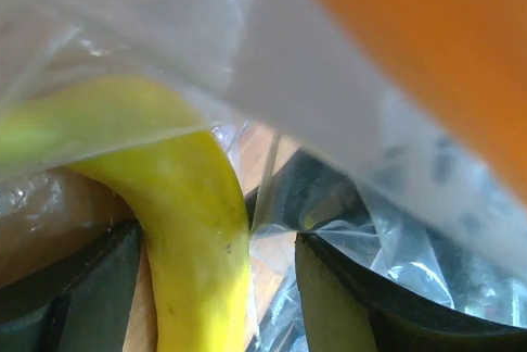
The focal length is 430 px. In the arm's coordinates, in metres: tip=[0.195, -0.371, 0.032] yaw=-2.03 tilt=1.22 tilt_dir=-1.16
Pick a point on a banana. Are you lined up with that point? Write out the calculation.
Banana: at (179, 184)
Going straight down, the gripper lands at: (213, 234)
Offset right in the image ≈ -0.020 m
Offset up in the image ≈ 0.019 m
Image right, in the arm's axes = (cos(yaw), sin(yaw)) = (cos(-2.03), sin(-2.03)) = (-0.443, -0.896)
Image up, in the arm's axes = (-sin(yaw), cos(yaw)) = (0.896, -0.443)
Move = offset right · image right + offset up · image up = -0.020 · (-0.443, -0.896) + 0.019 · (0.896, -0.443) = (0.026, 0.010) m
Goal = tip + move = (0.195, -0.371) + (0.026, 0.010) = (0.221, -0.361) m
Distance to move = √(0.026² + 0.010²) = 0.028 m
Lined up (within 0.02 m)? 0.028 ≥ 0.02, so no
